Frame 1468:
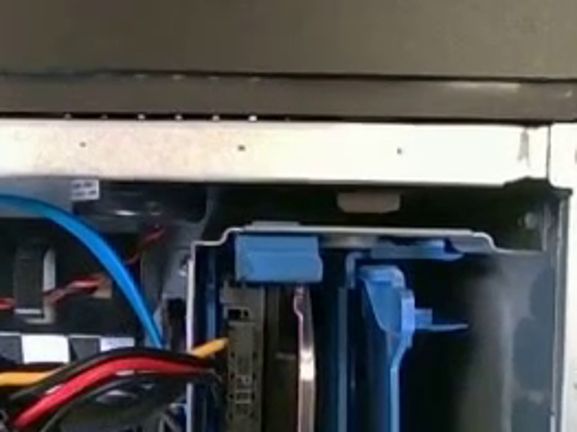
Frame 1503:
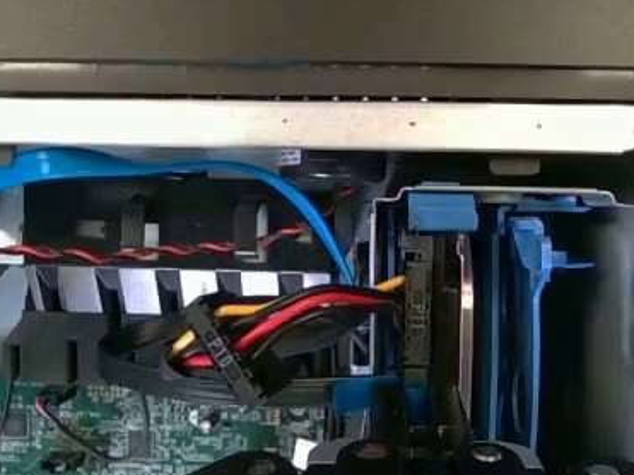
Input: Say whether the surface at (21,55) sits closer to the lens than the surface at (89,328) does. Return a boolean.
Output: True
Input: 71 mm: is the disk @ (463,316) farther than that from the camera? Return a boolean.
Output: True
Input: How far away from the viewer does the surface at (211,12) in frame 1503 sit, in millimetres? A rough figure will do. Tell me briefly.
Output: Maybe 150 mm.
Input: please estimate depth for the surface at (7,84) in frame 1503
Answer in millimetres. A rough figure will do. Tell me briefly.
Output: Roughly 157 mm from the viewpoint.
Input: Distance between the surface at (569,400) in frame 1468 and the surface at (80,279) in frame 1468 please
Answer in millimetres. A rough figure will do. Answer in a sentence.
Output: It's about 118 mm.
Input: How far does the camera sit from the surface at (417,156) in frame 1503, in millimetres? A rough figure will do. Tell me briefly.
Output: Approximately 169 mm.
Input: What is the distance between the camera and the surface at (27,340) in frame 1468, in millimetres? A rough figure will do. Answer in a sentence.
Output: It's about 217 mm away.
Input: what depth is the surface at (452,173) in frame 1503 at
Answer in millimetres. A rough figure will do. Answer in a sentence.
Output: I'd estimate 167 mm.
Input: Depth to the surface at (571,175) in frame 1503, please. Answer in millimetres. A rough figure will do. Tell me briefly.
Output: Close to 162 mm.
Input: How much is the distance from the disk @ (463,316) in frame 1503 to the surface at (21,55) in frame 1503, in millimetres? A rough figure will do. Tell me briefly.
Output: Approximately 122 mm.
